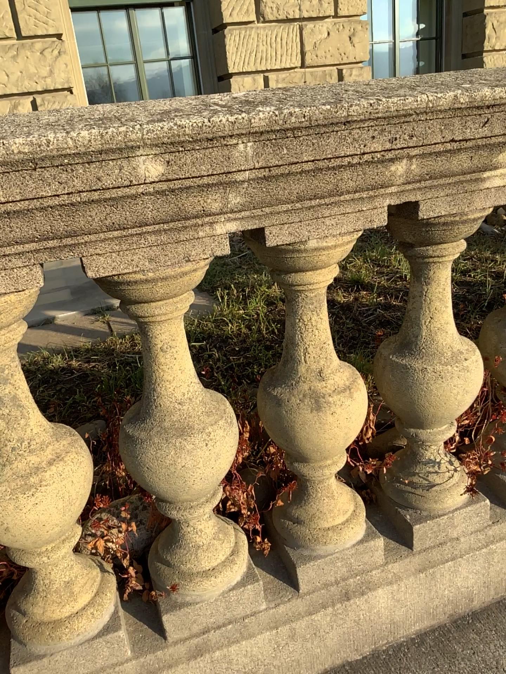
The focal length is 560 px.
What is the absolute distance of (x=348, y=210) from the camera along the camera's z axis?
2.72 ft

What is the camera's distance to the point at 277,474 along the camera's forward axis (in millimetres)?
1223

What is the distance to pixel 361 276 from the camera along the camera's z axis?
2.20 metres

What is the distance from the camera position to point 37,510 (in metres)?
0.83

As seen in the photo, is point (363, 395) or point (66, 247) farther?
point (363, 395)

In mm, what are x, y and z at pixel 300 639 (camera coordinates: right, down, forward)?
(93, 592, 1068)

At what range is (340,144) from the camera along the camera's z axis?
2.33ft

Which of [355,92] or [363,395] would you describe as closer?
[355,92]

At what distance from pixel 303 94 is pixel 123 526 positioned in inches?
33.5

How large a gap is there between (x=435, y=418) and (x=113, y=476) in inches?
25.6

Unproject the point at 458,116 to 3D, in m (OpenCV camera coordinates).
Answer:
(0.28, -0.29, 0.76)

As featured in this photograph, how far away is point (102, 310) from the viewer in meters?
2.37

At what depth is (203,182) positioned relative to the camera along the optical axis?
691 mm

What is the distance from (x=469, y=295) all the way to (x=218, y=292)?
38.3 inches

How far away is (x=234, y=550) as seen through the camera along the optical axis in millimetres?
1033

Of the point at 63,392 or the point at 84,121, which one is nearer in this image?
the point at 84,121

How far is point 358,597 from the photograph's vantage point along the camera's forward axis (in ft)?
3.61

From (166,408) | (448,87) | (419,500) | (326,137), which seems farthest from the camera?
(419,500)

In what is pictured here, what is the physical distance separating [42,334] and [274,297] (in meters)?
0.92

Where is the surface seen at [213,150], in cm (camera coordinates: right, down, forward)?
(-5, -21, 66)

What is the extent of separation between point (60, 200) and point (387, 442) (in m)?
0.91

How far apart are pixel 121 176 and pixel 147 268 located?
0.52 feet

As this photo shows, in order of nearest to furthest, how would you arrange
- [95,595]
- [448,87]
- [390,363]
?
[448,87] → [95,595] → [390,363]
